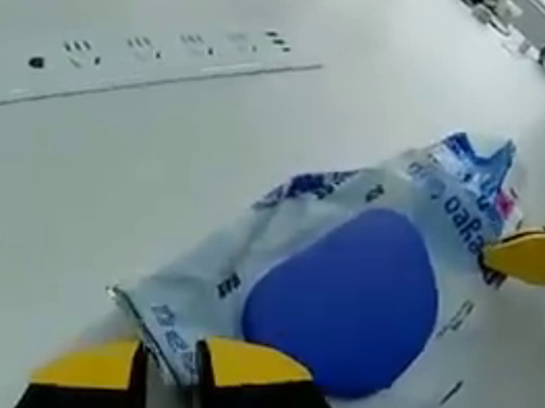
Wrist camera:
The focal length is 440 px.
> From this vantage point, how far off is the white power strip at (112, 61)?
The white power strip at (112, 61) sits about 23.3 cm away.
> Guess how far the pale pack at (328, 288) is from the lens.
It's 18.5 cm away.
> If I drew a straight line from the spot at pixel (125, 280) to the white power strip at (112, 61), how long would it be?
About 13.9 cm apart.
